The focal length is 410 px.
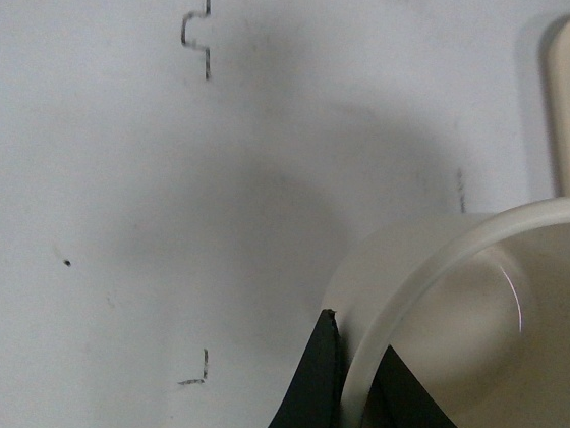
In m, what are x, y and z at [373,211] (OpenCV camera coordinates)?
(0.046, -0.001, 0.213)

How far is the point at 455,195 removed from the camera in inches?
8.63

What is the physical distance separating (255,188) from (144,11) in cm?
11.5

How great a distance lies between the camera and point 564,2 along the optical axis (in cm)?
24.9

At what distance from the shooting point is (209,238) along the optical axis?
20.2 centimetres

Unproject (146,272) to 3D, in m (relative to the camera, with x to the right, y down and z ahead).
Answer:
(-0.067, 0.028, 0.196)

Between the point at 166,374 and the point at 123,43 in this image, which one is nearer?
the point at 166,374

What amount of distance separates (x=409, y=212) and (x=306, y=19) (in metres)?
0.123

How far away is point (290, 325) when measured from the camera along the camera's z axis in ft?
0.646

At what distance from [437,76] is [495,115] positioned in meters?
0.040

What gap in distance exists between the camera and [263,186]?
0.691ft

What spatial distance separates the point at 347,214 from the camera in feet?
0.694

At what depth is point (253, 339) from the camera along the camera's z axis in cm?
19.4

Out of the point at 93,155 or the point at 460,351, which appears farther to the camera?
the point at 93,155

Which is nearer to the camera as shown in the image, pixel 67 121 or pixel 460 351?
pixel 460 351

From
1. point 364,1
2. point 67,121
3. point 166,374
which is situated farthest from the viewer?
point 364,1

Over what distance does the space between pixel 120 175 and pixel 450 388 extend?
0.178m

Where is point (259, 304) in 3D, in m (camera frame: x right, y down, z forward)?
(-0.013, 0.044, 0.198)

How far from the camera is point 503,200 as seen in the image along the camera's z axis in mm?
220

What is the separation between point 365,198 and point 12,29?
20.2 centimetres

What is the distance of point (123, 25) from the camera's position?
0.221 meters

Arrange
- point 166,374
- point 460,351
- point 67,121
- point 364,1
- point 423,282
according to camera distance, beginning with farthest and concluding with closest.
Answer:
point 364,1
point 67,121
point 166,374
point 460,351
point 423,282

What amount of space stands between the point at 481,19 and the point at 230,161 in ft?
0.572
